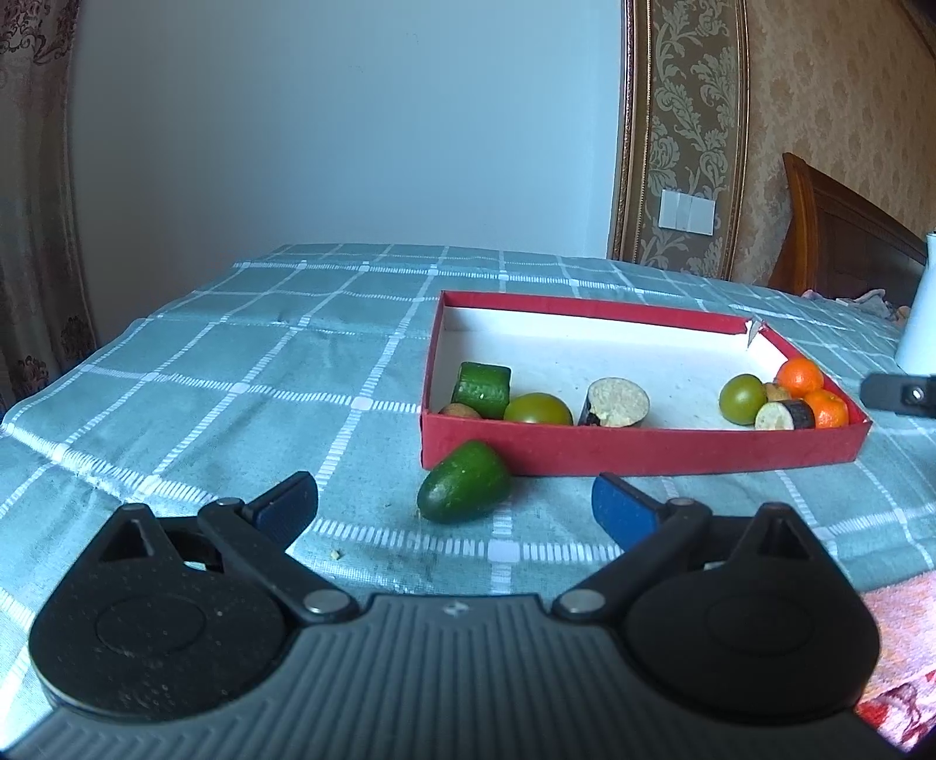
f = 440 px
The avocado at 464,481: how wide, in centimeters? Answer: The avocado at 464,481 is approximately 2.9 centimeters in width.
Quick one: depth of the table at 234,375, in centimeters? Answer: From the lens, the table at 234,375 is about 28.8 centimeters away.
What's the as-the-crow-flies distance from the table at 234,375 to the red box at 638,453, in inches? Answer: The actual distance between the table at 234,375 and the red box at 638,453 is close to 10.6 inches.
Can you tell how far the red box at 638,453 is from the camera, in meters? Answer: The estimated depth of the red box at 638,453 from the camera is 0.199 meters.
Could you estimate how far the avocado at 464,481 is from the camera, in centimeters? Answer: The avocado at 464,481 sits 17.5 centimeters from the camera.
